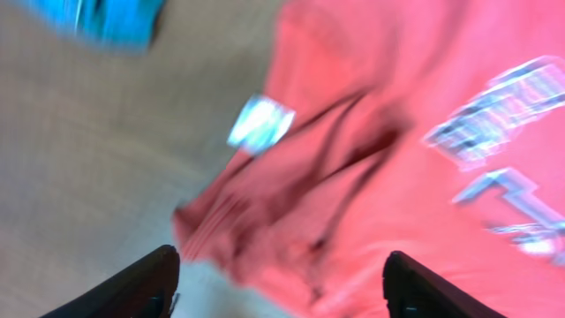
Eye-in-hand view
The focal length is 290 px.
Input: Could you tell me the width of the small white tag at x=263, y=123?
A. 3.4 centimeters B. 2.2 centimeters C. 1.4 centimeters D. 5.3 centimeters
Output: A.
Input: What's the z-distance of the small white tag at x=263, y=123 from the camera?
A. 21.4 centimeters B. 6.1 centimeters C. 40.2 centimeters D. 11.4 centimeters
Output: A.
